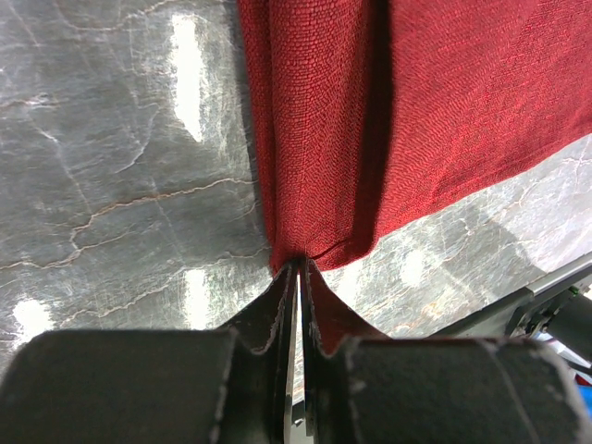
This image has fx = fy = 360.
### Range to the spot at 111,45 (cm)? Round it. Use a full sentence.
The distance from the camera to the spot at 111,45 is 8 centimeters.

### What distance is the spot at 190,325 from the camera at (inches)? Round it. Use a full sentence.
The spot at 190,325 is at a depth of 6 inches.

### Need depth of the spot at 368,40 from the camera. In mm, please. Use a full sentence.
The spot at 368,40 is at a depth of 117 millimeters.

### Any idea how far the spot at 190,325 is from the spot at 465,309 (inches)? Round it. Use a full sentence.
As the crow flies, the spot at 190,325 to the spot at 465,309 is 10 inches.

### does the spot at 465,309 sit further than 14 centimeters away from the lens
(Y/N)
Y.

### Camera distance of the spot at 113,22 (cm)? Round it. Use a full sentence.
Looking through the camera, the spot at 113,22 is about 8 centimeters away.

